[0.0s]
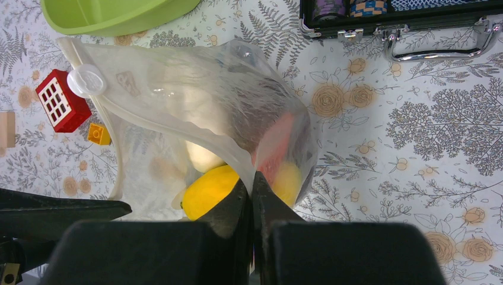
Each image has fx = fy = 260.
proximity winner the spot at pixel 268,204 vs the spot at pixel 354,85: The spot at pixel 268,204
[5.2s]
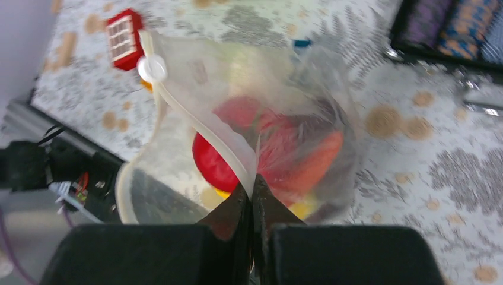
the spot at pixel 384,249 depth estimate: 0.032 metres
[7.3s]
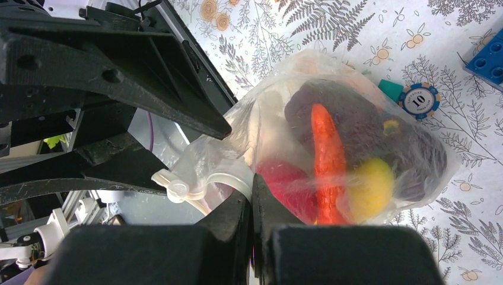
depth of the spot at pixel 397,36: 0.292 metres
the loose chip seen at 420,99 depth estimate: 0.285 metres
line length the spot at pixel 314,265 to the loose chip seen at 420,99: 0.318 metres
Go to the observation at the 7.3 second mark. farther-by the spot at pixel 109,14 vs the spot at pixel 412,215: 0.062 metres
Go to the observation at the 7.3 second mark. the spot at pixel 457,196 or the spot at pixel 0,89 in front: The spot at pixel 0,89
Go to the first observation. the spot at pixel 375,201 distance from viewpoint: 0.323 metres
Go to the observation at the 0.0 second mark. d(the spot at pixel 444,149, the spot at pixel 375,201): 0.100 metres
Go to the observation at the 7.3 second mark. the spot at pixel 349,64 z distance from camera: 0.324 metres
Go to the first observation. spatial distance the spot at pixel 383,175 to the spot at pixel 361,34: 0.171 metres
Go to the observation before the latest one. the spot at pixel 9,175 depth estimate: 0.403 metres
